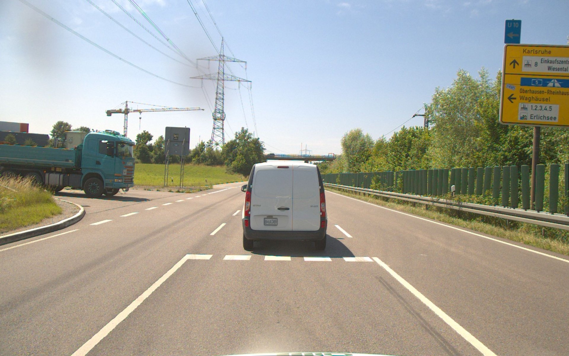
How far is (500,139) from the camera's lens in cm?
2110

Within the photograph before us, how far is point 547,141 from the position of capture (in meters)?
21.9

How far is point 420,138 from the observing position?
3369 centimetres

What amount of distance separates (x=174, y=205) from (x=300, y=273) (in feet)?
53.8

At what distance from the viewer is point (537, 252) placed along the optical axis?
10.2m

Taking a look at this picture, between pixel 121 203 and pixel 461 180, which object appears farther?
pixel 121 203

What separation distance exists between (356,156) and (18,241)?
1933 inches

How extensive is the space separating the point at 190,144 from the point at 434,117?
83.4ft

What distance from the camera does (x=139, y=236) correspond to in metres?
11.6

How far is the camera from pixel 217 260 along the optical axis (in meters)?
8.65

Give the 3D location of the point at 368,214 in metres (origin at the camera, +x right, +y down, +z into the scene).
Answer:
(3.27, 1.55, 19.76)

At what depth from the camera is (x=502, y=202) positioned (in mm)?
15238

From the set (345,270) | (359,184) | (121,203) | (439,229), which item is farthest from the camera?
(359,184)

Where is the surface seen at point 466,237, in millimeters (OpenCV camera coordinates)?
(4668, 1554, 12574)

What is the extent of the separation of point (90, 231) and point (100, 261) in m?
4.85

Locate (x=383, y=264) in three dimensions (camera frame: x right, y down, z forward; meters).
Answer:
(1.67, 1.50, 8.45)

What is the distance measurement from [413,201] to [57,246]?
18.2 metres

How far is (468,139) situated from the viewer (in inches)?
999

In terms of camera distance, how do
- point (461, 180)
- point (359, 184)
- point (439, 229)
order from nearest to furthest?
point (439, 229) → point (461, 180) → point (359, 184)

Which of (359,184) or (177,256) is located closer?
(177,256)

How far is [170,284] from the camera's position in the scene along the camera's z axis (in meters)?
6.79

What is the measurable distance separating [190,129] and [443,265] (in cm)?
3889

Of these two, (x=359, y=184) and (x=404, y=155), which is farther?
(x=359, y=184)
